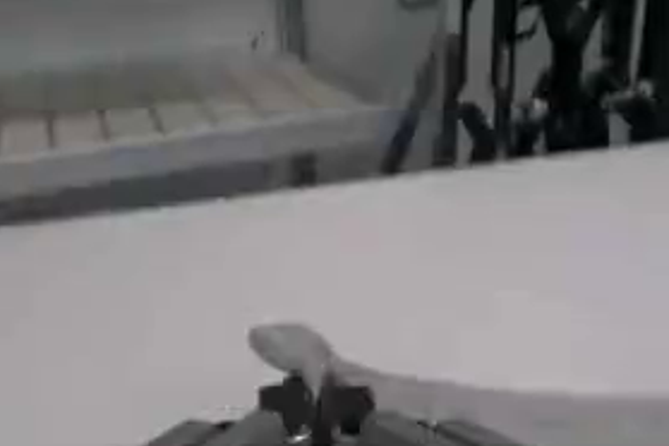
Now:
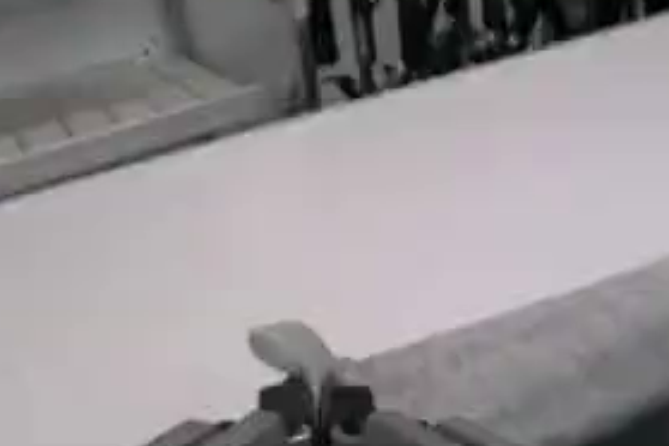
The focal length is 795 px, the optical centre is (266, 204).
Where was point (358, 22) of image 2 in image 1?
[501, 48]
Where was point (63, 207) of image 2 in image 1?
[144, 245]
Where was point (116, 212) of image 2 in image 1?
[211, 268]
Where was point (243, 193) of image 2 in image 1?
[384, 274]
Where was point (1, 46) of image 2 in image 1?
[99, 14]
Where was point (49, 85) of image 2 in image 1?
[143, 64]
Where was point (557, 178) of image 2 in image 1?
out of view
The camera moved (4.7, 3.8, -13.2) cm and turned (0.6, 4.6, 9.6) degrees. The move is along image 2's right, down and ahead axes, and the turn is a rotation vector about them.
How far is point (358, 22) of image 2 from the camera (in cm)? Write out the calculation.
Same point in image 1: (501, 48)
Lens distortion: small
Corrected for the turn = (501, 48) rotated by (-0.6, -4.6, -9.6) degrees = (405, 28)
Shift in x = 405 - 358 = 47 px
Pixels from centre = 405 - 266 = 139 px
Depth = (focal length * move right - pixels from centre * move ahead) / shift = (795 * 4.7 - 139 * (-13.2)) / 47 = (3736.5 - (-1834.8)) / 47 = 5571.3 / 47 = 118.5 cm
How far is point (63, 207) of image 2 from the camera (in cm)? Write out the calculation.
Same point in image 1: (144, 245)
Lens distortion: small
Corrected for the turn = (144, 245) rotated by (-0.6, -4.6, -9.6) degrees = (87, 280)
Shift in y = 280 - 207 = 73 px
Pixels from centre = 280 - 204 = 76 px
Depth = (focal length * move down - pixels from centre * move ahead) / shift = (795 * 3.8 - 76 * (-13.2)) / 73 = (3021 - (-1003.2)) / 73 = 4024.2 / 73 = 55.1 cm
